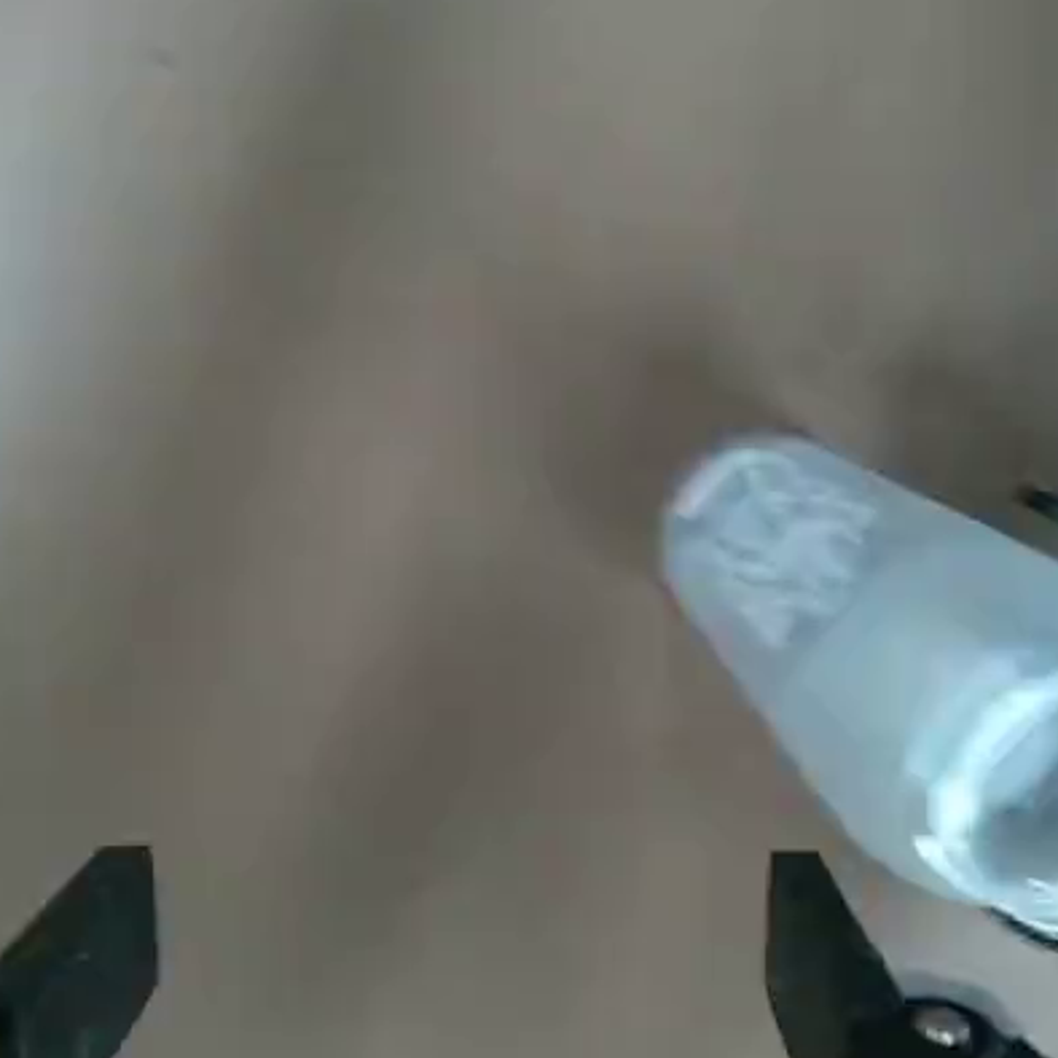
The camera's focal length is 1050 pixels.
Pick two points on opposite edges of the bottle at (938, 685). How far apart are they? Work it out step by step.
True size ≈ 9.2 cm
Edges: (861, 840), (1011, 540)
Size in pixels = √((1011 − 861)² + (840 − 540)²) = 335 px
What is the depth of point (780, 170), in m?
0.415
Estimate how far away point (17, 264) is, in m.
0.399
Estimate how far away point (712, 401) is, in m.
0.434
